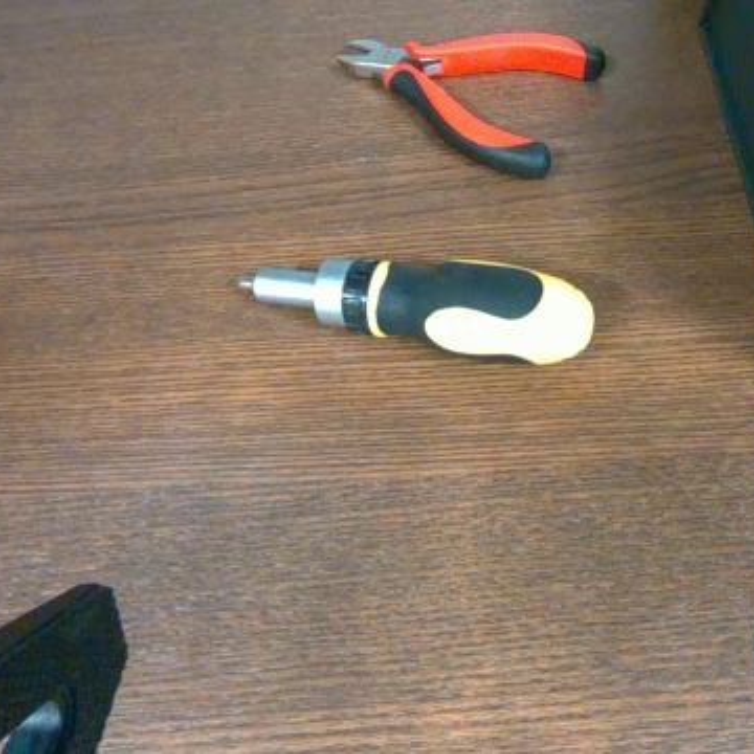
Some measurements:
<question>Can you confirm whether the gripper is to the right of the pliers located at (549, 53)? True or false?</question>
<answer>false</answer>
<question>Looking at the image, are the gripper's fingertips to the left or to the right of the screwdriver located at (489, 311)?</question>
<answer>left</answer>
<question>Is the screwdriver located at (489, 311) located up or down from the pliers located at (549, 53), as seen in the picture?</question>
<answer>down</answer>
